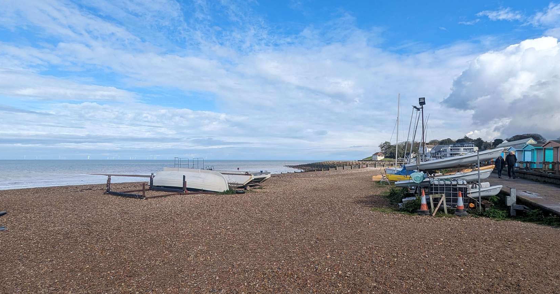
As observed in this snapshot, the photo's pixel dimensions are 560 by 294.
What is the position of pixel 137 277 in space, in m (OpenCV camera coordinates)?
(-2.35, 2.16, 5.80)

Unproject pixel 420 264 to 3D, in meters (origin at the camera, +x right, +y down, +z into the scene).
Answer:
(2.44, 2.04, 5.81)

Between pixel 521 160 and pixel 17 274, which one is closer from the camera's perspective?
pixel 17 274

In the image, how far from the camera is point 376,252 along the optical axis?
664cm

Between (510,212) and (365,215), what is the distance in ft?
14.5

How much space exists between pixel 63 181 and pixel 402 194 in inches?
1215

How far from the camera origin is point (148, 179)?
34.3 metres

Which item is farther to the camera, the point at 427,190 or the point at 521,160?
the point at 521,160

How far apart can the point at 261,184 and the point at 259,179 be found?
264 centimetres

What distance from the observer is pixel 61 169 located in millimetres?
69214

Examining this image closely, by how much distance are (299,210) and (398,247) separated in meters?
5.97

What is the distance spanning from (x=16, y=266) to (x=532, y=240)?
33.6ft

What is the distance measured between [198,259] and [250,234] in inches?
92.9

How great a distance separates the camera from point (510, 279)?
16.2ft

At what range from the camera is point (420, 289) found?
4753 mm

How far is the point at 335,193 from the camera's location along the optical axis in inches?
729

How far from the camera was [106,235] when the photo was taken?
9049 millimetres

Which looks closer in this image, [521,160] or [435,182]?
[435,182]

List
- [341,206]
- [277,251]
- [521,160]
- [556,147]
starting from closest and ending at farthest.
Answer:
[277,251], [341,206], [556,147], [521,160]

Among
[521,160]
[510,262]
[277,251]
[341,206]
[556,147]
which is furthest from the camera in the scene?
[521,160]

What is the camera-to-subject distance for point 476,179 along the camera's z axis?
14.0 metres

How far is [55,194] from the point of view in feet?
66.6

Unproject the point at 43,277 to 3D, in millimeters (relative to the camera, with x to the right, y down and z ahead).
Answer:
(-3940, 2194, 5925)
